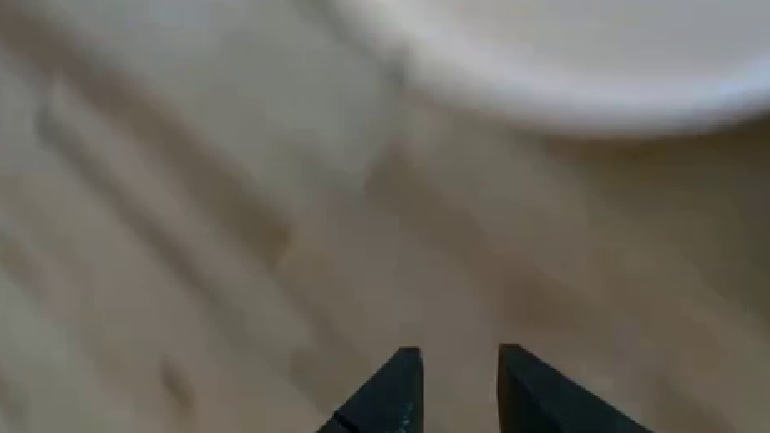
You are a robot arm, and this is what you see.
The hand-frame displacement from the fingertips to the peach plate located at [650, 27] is 4.4 inches right, 3.1 inches up and 8.2 inches forward.
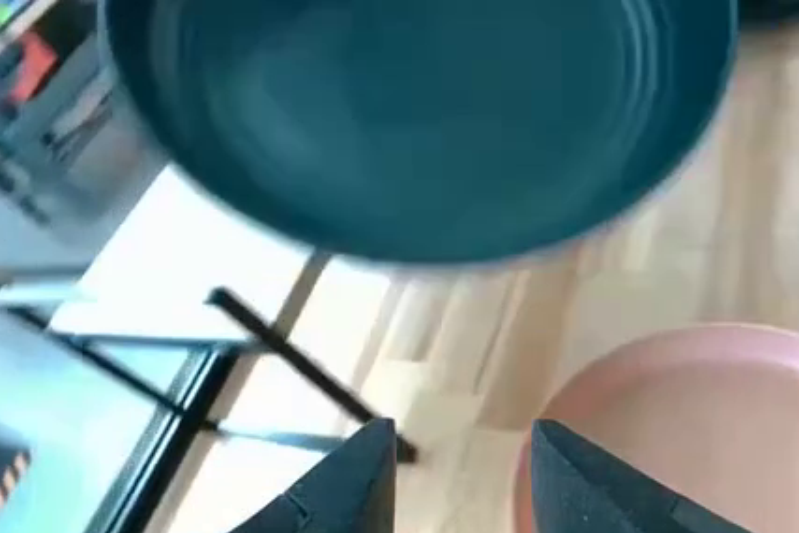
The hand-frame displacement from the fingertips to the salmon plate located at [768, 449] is 6.3 inches right, 3.7 inches down and 6.4 inches forward.
